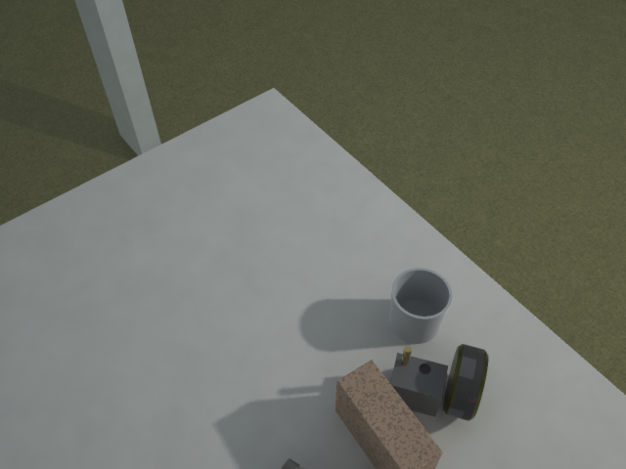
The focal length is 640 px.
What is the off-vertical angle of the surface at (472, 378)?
about 71°

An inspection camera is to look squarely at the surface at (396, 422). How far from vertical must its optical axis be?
about 0°

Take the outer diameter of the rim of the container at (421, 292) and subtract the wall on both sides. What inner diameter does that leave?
about 6.8 cm

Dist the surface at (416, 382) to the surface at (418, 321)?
about 7.7 cm

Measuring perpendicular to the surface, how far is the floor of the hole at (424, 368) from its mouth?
about 1.0 cm

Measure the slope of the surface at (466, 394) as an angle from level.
about 45°

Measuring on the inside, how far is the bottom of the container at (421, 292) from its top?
about 6.7 cm

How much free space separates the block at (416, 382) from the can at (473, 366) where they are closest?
about 0.5 cm

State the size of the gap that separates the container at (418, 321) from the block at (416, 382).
about 4.4 cm

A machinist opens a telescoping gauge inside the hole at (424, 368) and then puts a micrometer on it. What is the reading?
about 1.4 cm

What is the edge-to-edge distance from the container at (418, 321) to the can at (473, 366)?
about 3.9 cm

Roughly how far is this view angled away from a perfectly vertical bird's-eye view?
about 37°

